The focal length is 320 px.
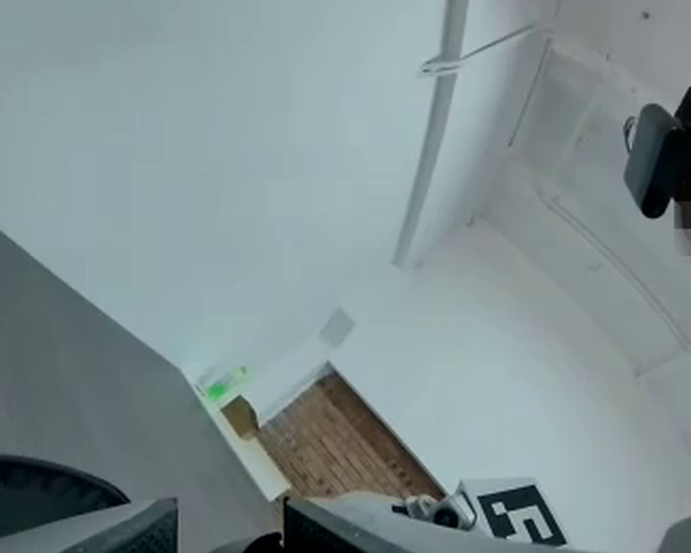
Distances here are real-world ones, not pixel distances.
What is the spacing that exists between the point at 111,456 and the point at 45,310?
275 millimetres

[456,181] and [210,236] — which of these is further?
[456,181]

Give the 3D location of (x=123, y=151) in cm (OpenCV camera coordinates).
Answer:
(-38.6, -25.7, 49.9)

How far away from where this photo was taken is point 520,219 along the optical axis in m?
2.271

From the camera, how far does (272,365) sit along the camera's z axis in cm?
174.9

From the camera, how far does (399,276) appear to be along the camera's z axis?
6.905 feet

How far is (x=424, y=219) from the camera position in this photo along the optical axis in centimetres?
176.9

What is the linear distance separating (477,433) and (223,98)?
76.54 inches

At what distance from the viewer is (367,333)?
77.62 inches

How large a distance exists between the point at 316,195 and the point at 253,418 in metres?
0.950

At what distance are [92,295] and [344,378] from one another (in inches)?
58.26

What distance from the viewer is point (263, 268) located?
1.085 m

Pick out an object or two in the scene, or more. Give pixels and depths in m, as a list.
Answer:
- case (20, 498): 0.088 m

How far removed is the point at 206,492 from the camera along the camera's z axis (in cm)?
48.0

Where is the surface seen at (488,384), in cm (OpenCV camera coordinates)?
(86.9, 59.4, 187.7)

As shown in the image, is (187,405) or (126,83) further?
(187,405)

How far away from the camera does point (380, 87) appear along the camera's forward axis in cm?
96.4

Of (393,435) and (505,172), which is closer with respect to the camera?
(393,435)
